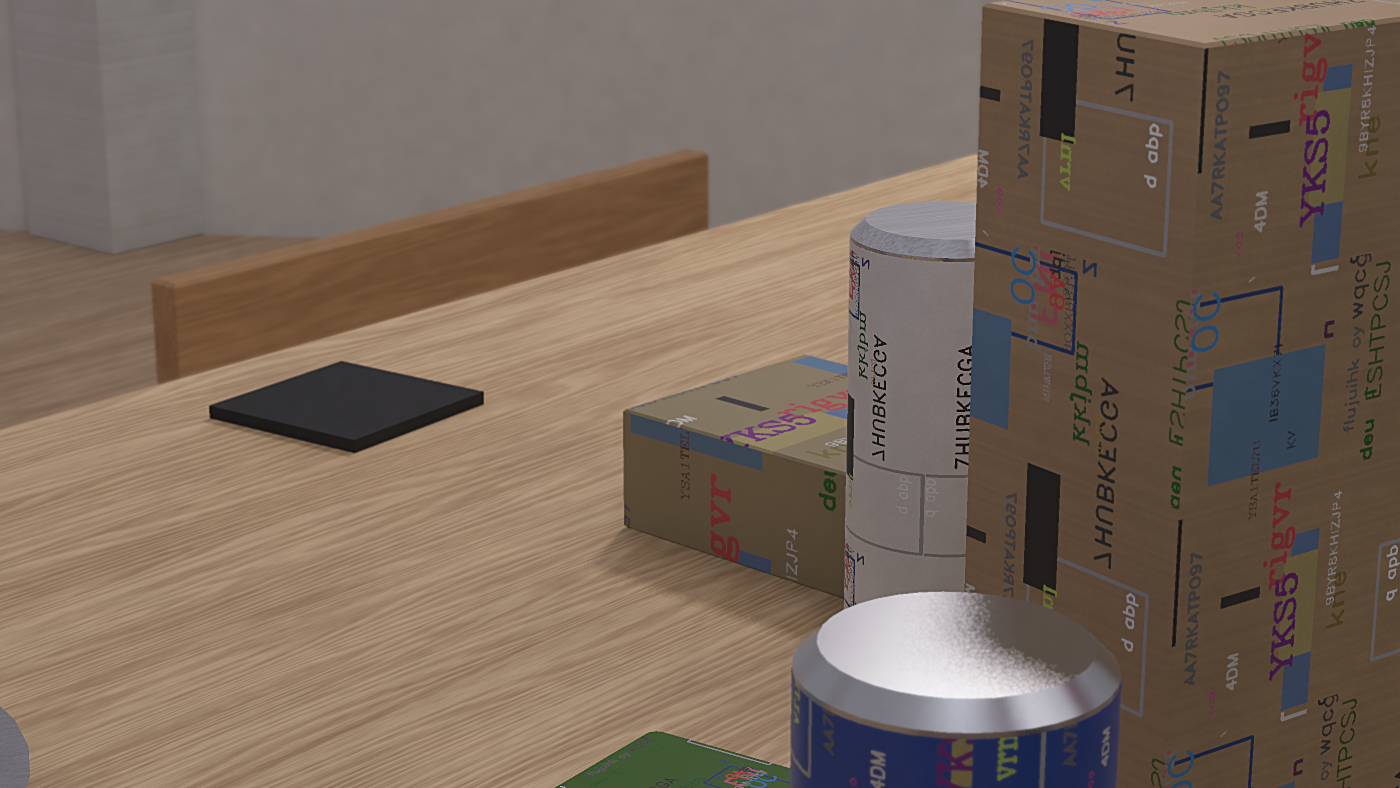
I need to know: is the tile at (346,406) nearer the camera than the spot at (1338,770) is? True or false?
False.
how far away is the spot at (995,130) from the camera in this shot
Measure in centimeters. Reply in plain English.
The depth of the spot at (995,130) is 53.0 centimeters.
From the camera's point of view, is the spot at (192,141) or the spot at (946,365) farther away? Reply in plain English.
In terms of distance to the camera, between the spot at (946,365) and the spot at (192,141) the larger belongs to the spot at (192,141).
